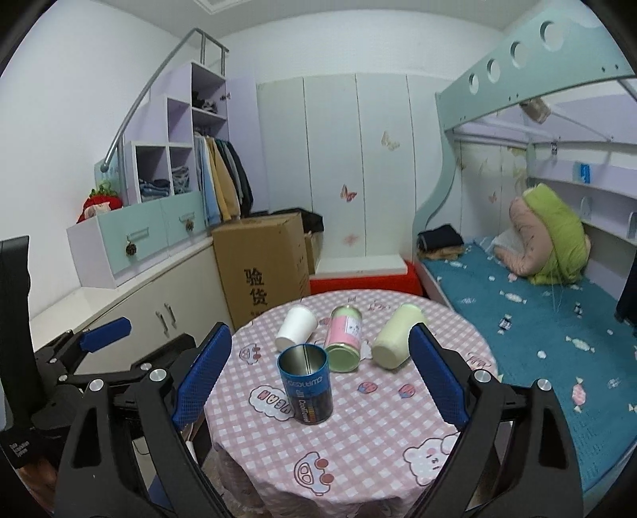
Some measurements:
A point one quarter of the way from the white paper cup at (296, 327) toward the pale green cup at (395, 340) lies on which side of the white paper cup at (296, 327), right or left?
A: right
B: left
A
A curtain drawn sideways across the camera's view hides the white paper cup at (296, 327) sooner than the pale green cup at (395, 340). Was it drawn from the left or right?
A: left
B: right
A
